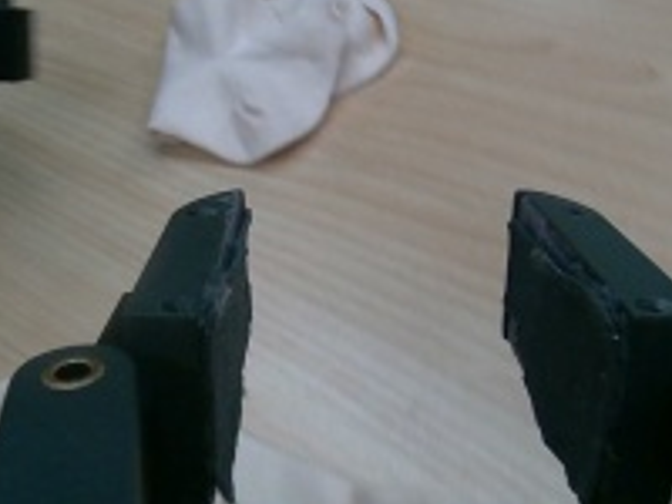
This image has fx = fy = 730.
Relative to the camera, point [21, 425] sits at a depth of 6.3 cm.
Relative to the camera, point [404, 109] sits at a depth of 27.8 cm.
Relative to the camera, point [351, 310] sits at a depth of 22.6 cm.
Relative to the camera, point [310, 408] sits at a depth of 20.8 cm.
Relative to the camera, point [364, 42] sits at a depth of 30.4 cm.
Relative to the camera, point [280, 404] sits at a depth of 21.0 cm.
